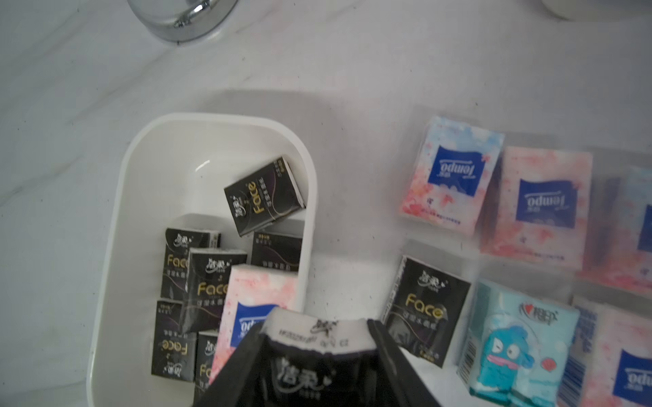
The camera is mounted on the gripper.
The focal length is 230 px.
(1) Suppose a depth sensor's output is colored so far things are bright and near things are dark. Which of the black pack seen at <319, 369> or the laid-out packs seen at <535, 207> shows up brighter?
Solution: the laid-out packs
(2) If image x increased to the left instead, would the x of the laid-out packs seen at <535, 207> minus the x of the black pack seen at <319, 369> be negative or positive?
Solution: negative
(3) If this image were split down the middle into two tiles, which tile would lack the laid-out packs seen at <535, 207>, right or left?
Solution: left
